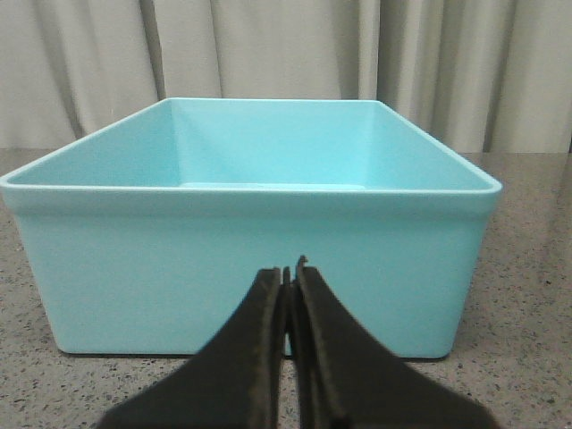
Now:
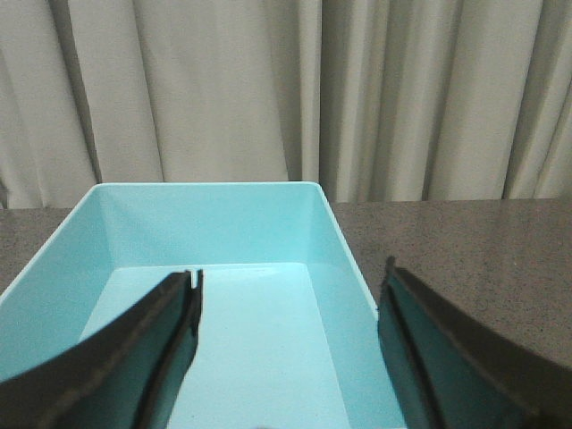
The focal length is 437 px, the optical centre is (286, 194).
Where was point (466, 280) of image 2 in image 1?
[534, 203]
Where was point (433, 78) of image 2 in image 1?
[495, 21]
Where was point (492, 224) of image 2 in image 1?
[559, 168]
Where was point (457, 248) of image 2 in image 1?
[522, 182]
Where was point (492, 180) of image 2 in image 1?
[559, 132]
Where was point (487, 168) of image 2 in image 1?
[553, 118]
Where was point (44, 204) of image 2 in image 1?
hidden
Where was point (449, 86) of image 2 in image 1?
[512, 33]
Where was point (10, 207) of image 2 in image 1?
hidden
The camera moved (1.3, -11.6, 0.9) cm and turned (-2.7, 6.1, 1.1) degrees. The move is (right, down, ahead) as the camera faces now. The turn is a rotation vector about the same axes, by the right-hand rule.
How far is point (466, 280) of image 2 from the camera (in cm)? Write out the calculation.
Match in image 1: (534, 203)
Lens distortion: small
Without the rotation = (534, 203) rotated by (2.7, -6.1, -1.1) degrees = (476, 178)
Shift in y = 178 - 280 = -102 px
Pixels from centre = 178 - 194 = -16 px
Depth = (focal length * move down - pixels from centre * move ahead) / shift = (437 * (-11.6) - (-16) * 0.9) / (-102) = (-5069.2 - (-14.4)) / (-102) = -5054.8 / (-102) = 49.6 cm
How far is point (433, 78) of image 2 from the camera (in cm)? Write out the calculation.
Match in image 1: (495, 21)
Lens distortion: small
Without the rotation = (495, 21) rotated by (2.7, -6.1, -1.1) degrees = (440, 1)
Shift in y = 1 - 78 = -77 px
Pixels from centre = 1 - 194 = -193 px
Depth = (focal length * move down - pixels from centre * move ahead) / shift = (437 * (-11.6) - (-193) * 0.9) / (-77) = (-5069.2 - (-173.7)) / (-77) = -4895.5 / (-77) = 63.6 cm
